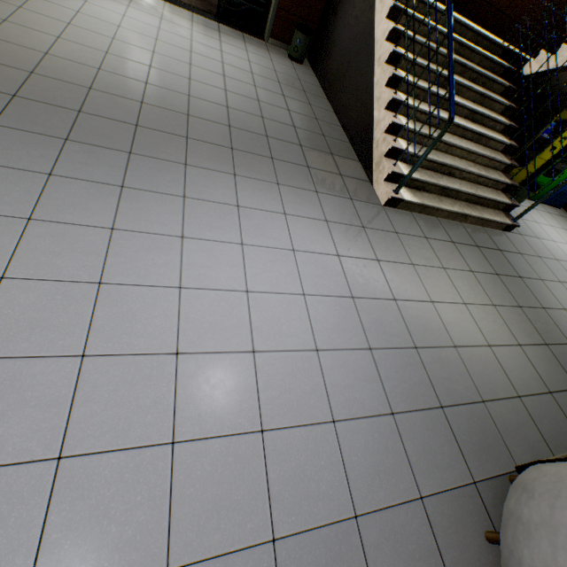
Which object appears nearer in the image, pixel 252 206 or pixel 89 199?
pixel 89 199

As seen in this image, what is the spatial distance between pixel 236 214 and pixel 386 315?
5.59 ft

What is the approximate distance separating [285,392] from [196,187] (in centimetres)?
205

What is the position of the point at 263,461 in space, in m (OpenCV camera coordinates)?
(-0.11, 1.02, 1.62)

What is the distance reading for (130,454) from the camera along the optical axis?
4.71 feet

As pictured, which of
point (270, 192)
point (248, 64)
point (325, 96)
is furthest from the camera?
point (325, 96)

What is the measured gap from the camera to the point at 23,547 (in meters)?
1.15

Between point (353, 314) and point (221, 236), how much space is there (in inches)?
53.3

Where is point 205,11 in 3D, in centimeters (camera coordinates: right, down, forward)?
(-161, -566, 589)

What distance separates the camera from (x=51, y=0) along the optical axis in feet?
12.7

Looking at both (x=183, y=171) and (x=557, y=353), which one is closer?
(x=183, y=171)

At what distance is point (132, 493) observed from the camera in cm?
135

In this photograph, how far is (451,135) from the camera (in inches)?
172

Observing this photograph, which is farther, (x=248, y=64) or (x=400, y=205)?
(x=248, y=64)

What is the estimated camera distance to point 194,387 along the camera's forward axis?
172 centimetres

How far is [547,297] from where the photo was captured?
3.95m

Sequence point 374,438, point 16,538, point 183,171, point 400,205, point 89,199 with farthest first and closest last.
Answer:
point 400,205 > point 183,171 > point 89,199 > point 374,438 > point 16,538

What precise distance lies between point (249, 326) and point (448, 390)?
1.77m

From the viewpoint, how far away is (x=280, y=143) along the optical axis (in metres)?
3.80

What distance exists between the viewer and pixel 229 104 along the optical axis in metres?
3.95

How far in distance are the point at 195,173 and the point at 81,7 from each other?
370 centimetres

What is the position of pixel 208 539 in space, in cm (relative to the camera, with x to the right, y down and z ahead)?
(-36, 123, 136)

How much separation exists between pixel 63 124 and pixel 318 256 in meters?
2.66
